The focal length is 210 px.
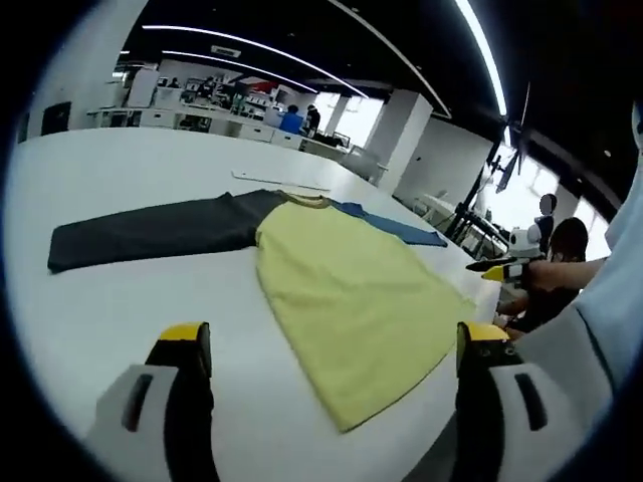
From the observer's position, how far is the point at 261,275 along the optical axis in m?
0.222

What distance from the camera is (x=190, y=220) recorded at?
246 mm

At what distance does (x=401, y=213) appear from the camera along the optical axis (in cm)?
77.3

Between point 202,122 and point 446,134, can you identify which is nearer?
point 202,122

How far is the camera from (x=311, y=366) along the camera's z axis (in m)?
0.154

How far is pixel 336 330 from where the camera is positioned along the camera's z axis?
197 mm

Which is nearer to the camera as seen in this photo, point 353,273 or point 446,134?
point 353,273

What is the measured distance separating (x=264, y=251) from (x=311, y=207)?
217 mm

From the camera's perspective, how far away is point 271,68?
181.93 inches

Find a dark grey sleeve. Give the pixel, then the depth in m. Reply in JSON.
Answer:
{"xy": [151, 231], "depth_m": 0.191}

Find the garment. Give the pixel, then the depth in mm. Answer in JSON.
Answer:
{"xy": [343, 291], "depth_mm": 252}

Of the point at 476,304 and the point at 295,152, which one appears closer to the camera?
the point at 476,304

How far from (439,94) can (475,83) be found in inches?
47.62

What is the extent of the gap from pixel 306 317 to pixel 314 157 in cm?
105.2

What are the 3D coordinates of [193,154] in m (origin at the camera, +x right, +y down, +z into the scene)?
(-0.392, -0.233, 0.476)

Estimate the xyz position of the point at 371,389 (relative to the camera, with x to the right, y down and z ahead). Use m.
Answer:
(0.035, 0.135, 0.150)

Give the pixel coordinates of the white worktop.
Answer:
(121, 310)

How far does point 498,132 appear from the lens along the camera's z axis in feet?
10.066

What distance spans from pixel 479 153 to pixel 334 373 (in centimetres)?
525.6

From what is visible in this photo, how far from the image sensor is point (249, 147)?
78.1 cm
